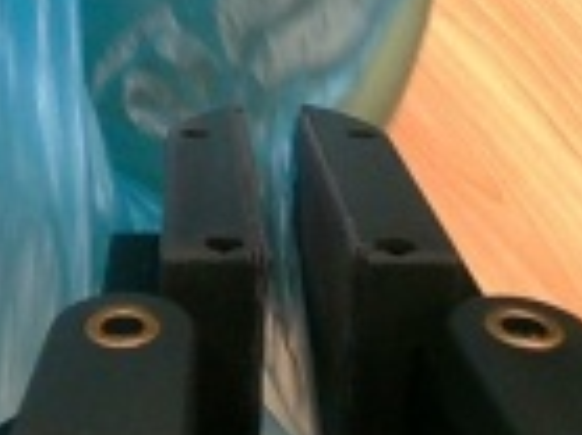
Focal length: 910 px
Operator: Pixel x=458, y=152 and pixel x=215, y=391: which is further from the camera?
(A) pixel x=458, y=152
(B) pixel x=215, y=391
Robot: A
Operator: Camera-to-pixel x=441, y=261 range?
(A) 356 millimeters
(B) 169 millimeters
(C) 38 millimeters
(D) 80 millimeters
Robot: D
Operator: I need to know: is pixel x=215, y=161 over 200 millimeters from the camera?
(A) Yes
(B) No
Robot: B
Operator: How far are pixel x=441, y=261 and pixel x=366, y=328 from each other (millimetres)? No need to be exact.
Robot: 9 millimeters
